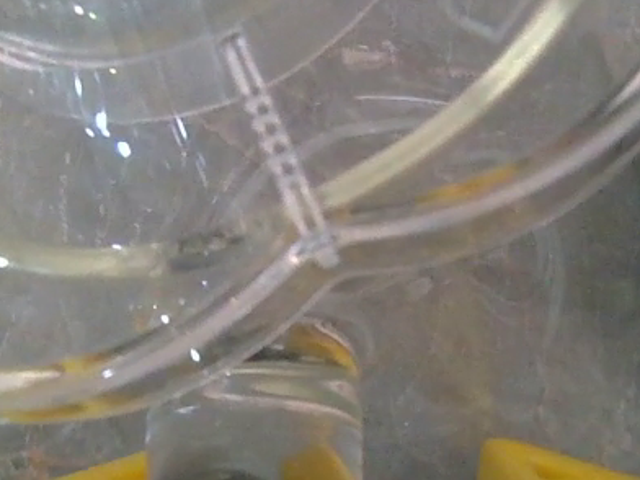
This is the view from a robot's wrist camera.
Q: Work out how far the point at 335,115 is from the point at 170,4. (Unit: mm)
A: 69
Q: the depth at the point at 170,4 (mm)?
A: 192
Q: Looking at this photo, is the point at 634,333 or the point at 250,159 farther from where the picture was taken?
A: point at 250,159
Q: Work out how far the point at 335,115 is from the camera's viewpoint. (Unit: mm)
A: 164
